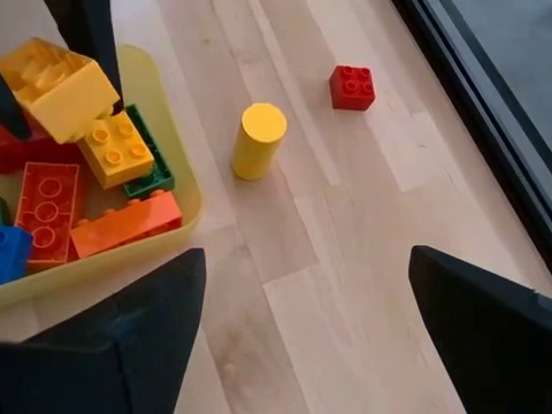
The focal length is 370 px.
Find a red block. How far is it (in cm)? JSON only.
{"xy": [350, 85], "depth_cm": 31.6}
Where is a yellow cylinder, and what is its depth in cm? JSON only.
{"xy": [258, 139], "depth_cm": 23.4}
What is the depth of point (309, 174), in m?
0.302
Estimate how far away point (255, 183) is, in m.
0.290
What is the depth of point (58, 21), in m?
0.179
